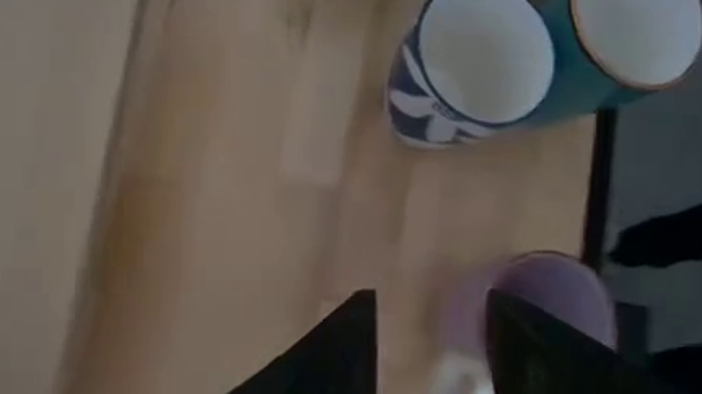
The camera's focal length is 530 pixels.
* **fingertip distance (the mug at pixel (473,69)) (metres):** 0.207
